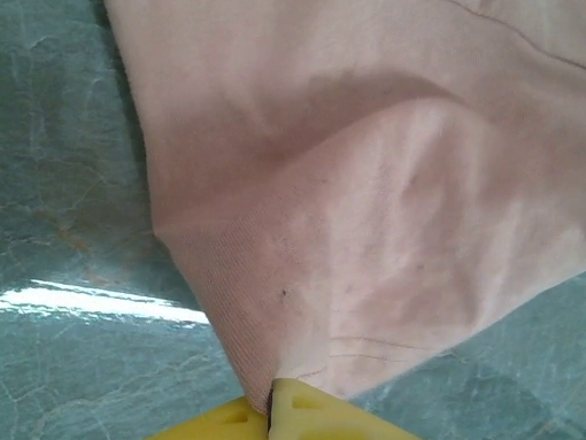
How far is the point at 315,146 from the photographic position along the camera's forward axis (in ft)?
0.526

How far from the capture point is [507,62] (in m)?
0.200

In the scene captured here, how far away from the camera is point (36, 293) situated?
124mm

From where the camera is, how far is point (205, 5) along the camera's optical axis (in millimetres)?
130

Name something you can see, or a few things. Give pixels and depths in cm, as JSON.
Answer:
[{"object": "shirt", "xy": [384, 192], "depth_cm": 17.4}]

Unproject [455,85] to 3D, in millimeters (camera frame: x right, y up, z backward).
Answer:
(64, 53, -186)

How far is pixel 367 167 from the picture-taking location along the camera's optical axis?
166 millimetres

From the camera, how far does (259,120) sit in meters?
0.146

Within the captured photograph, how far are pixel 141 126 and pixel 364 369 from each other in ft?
0.471

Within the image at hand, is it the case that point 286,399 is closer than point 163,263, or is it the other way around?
point 286,399

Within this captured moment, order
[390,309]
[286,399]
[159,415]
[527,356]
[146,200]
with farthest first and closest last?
[527,356]
[390,309]
[159,415]
[146,200]
[286,399]

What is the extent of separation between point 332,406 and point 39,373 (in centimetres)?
10.2

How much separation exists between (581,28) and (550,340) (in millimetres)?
188

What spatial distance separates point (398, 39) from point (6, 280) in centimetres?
15.0

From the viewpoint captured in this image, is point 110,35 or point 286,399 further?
point 110,35

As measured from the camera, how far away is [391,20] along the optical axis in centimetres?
16.4

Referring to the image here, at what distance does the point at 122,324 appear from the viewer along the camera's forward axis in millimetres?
141

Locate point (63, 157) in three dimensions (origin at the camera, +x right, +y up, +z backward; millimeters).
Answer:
(-63, 17, -120)
